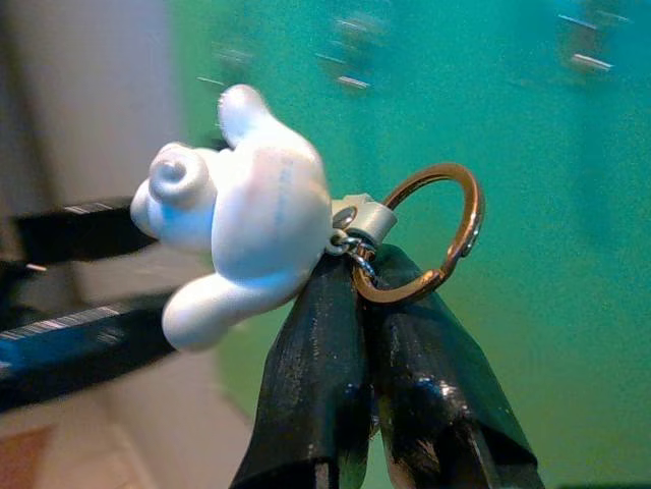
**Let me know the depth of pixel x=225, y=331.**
about 3.0 inches

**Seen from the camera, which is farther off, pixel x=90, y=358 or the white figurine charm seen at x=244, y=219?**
pixel x=90, y=358

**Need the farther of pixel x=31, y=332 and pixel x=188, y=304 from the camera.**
pixel x=31, y=332

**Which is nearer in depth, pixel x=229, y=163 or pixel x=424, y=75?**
pixel x=229, y=163

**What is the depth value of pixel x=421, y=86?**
about 8.2 inches

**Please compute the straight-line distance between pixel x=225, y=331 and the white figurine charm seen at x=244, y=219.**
about 0.8 inches

